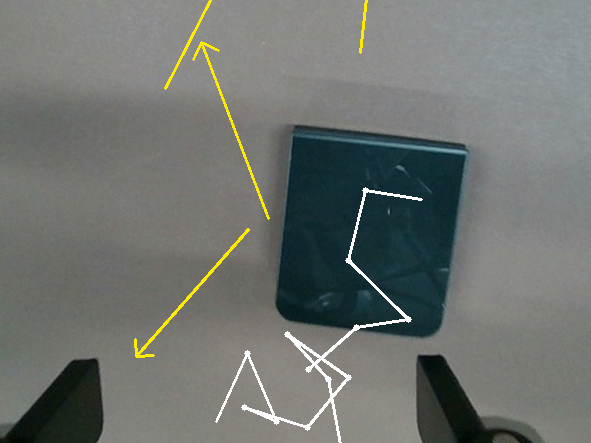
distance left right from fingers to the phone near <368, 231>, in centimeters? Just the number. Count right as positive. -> 4.1
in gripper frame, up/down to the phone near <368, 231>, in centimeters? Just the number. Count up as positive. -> 2.9
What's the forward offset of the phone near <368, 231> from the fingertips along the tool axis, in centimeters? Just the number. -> 5.8
